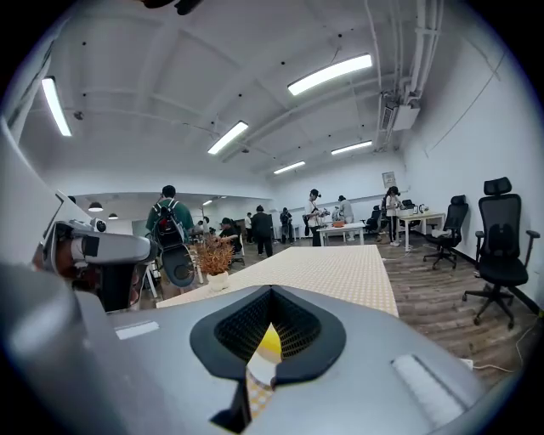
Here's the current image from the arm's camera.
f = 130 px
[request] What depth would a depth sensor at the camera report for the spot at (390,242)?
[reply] Approx. 2.64 m
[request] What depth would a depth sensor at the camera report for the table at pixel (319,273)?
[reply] Approx. 0.62 m
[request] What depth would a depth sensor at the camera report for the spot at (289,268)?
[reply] Approx. 0.77 m
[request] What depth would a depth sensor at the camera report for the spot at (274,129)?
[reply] Approx. 2.88 m
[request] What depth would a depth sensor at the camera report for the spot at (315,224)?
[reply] Approx. 2.71 m
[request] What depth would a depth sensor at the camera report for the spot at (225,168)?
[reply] Approx. 4.20 m
